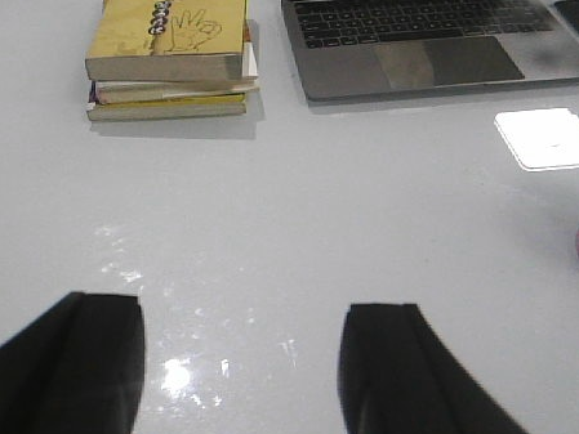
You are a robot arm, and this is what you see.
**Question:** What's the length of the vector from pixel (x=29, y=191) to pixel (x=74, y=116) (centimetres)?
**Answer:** about 10.8cm

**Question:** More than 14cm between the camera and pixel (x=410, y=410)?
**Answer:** no

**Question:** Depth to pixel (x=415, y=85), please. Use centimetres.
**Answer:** about 63.7cm

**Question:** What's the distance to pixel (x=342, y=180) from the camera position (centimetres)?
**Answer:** about 55.0cm

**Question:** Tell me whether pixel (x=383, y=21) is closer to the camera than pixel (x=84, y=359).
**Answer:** no

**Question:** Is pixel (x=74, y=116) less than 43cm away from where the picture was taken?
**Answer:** no

